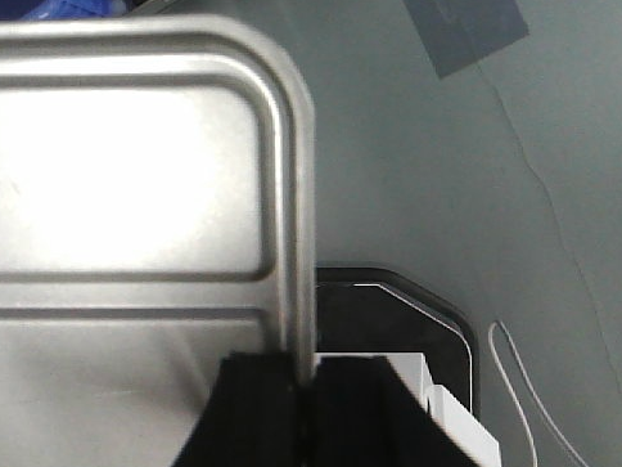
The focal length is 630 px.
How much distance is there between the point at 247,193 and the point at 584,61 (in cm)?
123.7

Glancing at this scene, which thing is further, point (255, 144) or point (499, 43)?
point (499, 43)

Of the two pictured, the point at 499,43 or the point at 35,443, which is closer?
the point at 35,443

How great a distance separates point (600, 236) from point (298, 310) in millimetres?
914

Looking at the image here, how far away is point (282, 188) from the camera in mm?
119

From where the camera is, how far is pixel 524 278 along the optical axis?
97.6 cm

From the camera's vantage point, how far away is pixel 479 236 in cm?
95.3

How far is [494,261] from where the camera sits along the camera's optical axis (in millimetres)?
968

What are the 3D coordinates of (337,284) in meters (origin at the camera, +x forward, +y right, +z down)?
(1.177, 0.049, 0.096)

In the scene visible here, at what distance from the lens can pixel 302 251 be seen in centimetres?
12.3

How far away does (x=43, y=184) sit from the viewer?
0.117m

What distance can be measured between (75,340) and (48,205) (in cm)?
2.9

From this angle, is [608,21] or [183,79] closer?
[183,79]

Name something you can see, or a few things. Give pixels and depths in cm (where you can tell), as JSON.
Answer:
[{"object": "white cable", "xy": [549, 420]}, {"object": "silver tray", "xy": [80, 197], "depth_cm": 11.7}]

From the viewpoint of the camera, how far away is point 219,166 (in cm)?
11.6

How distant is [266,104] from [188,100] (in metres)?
0.014

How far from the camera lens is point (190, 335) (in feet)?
0.414

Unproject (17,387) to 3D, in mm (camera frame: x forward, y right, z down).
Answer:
(133, -62, 33)
